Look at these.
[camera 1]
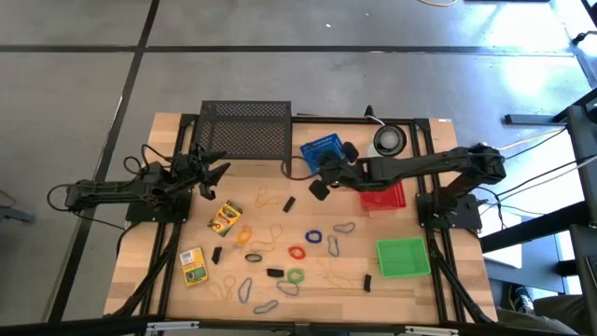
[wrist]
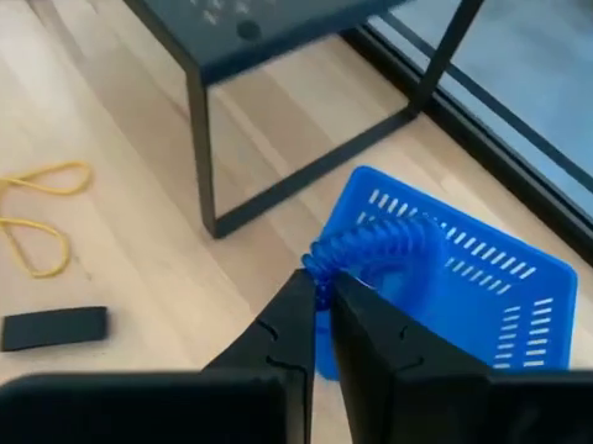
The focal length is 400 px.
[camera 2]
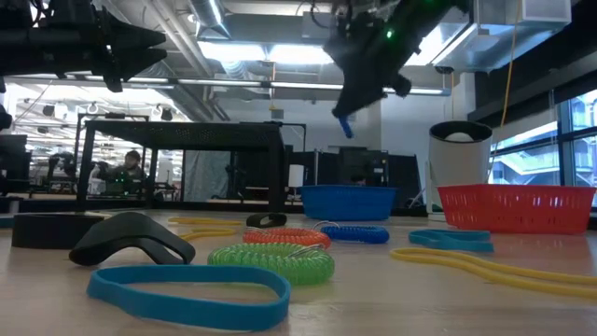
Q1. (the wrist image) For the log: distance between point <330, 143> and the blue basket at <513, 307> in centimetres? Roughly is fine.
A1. 19

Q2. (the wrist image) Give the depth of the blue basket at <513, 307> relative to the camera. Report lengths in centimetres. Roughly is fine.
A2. 28

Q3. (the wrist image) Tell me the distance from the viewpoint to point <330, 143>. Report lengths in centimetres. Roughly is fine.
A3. 34

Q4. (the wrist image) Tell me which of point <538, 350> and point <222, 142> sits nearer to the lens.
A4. point <538, 350>

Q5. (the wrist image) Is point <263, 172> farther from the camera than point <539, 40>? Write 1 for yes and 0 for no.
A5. 0

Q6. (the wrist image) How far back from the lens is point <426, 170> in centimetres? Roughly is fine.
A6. 34

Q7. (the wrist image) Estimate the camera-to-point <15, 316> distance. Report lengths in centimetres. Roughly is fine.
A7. 23

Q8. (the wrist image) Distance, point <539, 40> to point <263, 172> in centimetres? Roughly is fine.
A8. 220

